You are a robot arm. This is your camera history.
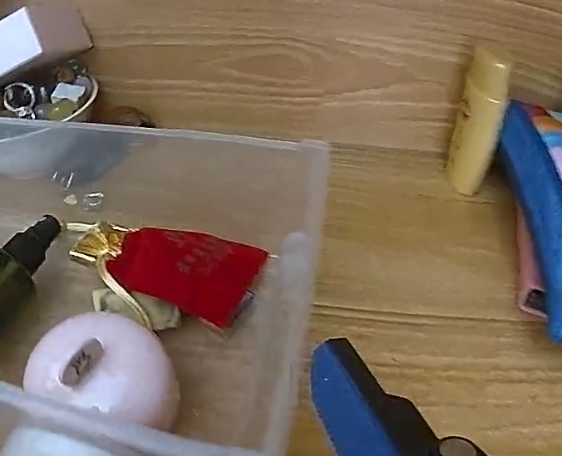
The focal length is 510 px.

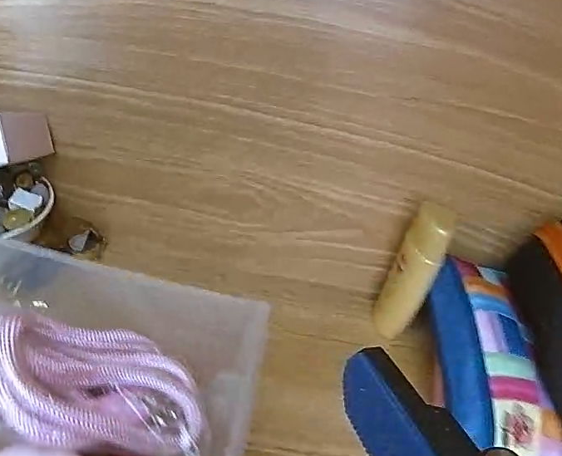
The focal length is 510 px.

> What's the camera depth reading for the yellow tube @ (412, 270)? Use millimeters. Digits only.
352
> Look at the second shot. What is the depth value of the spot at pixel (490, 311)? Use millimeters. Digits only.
325
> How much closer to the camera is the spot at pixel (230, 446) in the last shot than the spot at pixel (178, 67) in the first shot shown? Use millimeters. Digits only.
165
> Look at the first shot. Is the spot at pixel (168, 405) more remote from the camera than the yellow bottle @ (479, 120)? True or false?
False
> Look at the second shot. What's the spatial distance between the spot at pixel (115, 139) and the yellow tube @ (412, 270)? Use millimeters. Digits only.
232
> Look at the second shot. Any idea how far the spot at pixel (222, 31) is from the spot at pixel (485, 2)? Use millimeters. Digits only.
180
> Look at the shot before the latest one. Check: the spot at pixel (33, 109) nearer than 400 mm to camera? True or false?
True
